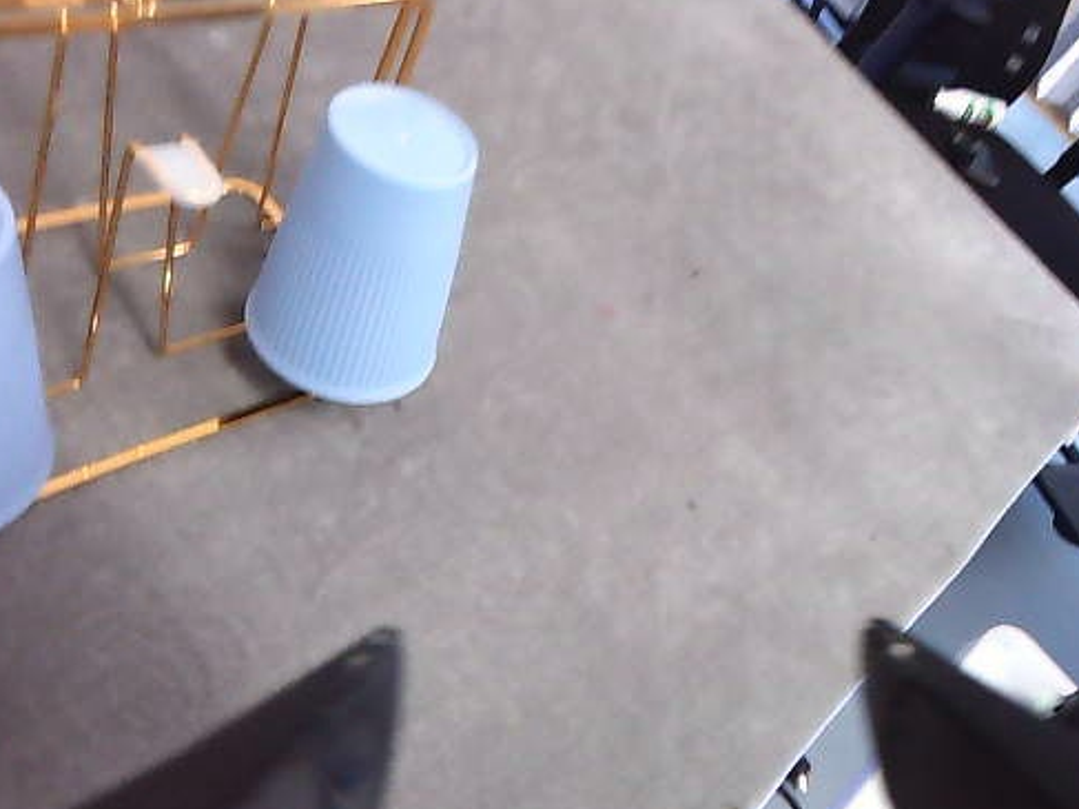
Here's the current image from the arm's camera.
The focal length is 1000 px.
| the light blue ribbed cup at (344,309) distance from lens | 40 centimetres |
